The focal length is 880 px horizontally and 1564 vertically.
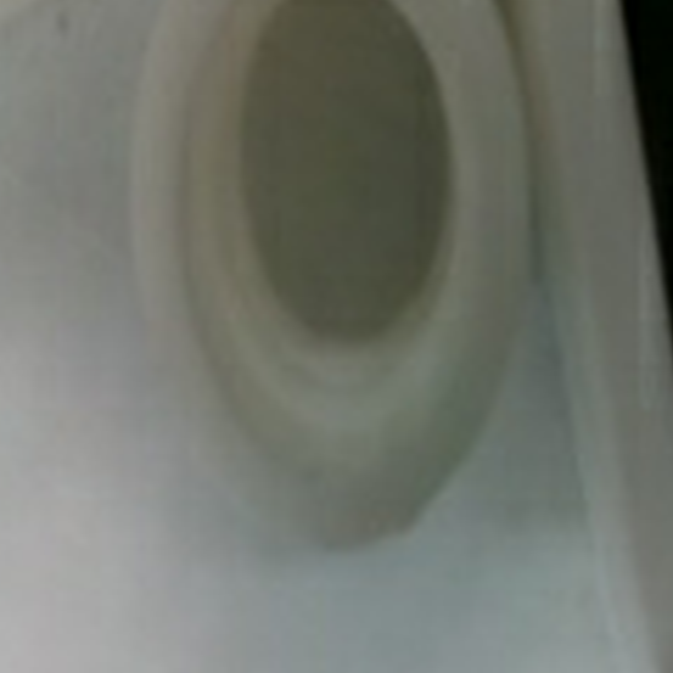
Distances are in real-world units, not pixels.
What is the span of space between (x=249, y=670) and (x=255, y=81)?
0.04m

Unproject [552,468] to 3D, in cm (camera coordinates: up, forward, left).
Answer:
(-0.9, 10.3, -2.6)

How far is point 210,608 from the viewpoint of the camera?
0.350 ft

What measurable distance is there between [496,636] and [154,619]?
4.1 cm

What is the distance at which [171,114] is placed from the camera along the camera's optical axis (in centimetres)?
8.0

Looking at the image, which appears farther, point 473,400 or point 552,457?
point 552,457

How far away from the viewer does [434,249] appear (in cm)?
9.9

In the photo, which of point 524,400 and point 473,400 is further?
point 524,400

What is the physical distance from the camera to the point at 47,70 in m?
0.10

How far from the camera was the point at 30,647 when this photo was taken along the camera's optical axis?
10.8cm

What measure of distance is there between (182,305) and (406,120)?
3.1 cm

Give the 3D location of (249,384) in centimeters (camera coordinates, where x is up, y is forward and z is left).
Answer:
(-0.3, 8.5, 0.8)

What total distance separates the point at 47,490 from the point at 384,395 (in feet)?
0.14

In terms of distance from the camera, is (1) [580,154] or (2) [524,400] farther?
(2) [524,400]

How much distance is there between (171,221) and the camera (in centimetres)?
8.0

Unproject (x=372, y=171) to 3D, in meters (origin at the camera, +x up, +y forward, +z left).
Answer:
(0.010, 0.099, -0.004)

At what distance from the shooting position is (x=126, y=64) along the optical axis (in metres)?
0.10

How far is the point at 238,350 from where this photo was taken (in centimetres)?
8.7

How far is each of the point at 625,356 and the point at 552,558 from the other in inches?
1.03

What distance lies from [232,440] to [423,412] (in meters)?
0.02

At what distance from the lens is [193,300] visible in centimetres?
8.1
